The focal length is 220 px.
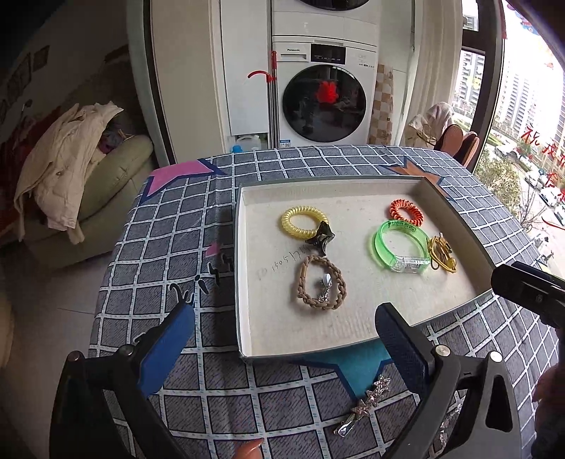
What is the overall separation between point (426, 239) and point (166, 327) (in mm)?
266

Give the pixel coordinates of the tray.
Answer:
(244, 268)

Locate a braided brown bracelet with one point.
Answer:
(320,282)

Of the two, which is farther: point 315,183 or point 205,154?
point 205,154

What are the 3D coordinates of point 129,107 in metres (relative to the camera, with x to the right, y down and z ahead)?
(-0.773, -0.667, 0.721)

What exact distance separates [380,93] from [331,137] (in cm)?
46.2

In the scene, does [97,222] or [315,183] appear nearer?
[315,183]

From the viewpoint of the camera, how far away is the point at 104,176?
588 mm

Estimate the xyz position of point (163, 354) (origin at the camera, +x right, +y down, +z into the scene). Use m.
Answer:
(-0.050, 0.047, 0.071)

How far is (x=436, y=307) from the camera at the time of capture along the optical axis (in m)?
0.180

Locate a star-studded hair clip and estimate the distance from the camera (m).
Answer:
(367, 405), 0.128 m

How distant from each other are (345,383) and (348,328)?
5.0 centimetres

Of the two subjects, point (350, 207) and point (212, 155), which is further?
point (212, 155)

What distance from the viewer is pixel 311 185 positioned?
0.283 m

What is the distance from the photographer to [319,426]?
0.394ft

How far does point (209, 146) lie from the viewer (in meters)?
0.913

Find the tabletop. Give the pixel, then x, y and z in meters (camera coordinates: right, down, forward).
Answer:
(165, 232), at (-0.162, -0.012, 0.266)

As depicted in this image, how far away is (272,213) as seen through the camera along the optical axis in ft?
0.909

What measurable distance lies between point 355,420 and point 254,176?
349 millimetres

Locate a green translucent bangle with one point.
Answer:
[400, 245]

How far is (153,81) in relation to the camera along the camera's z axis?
0.621 metres

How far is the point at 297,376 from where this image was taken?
0.150 meters

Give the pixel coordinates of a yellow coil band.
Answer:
[304, 222]
